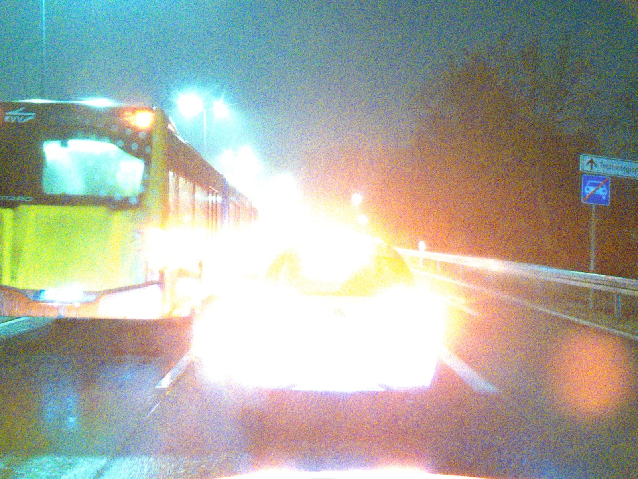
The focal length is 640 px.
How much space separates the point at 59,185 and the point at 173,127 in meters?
1.67

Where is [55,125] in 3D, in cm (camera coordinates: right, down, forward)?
(-329, -135, 803)

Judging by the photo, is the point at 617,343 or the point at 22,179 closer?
the point at 22,179

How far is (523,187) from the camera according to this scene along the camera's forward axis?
2714 cm

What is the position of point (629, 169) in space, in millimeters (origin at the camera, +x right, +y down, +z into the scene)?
(6817, -1466, 14113)

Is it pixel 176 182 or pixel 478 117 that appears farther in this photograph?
pixel 478 117

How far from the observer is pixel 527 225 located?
87.3ft

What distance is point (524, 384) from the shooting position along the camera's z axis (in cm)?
684

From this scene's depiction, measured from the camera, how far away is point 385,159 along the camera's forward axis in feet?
17.2

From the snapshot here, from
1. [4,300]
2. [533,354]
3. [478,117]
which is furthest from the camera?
[478,117]

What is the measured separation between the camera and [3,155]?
26.5 feet

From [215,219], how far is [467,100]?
17.0 m

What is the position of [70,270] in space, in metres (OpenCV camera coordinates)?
(-3.09, 0.36, 8.01)

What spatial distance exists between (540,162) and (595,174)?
13717mm

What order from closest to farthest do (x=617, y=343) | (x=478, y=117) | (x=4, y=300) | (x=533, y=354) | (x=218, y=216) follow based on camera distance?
1. (x=4, y=300)
2. (x=533, y=354)
3. (x=617, y=343)
4. (x=218, y=216)
5. (x=478, y=117)

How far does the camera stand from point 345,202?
16.8ft

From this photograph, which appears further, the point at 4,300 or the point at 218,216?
the point at 218,216

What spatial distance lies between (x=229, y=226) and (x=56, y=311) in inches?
317

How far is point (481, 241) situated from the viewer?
3661cm

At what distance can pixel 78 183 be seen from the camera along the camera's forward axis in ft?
26.3

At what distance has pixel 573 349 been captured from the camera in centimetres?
894

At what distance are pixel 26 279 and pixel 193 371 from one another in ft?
8.20

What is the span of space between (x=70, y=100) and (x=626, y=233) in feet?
132
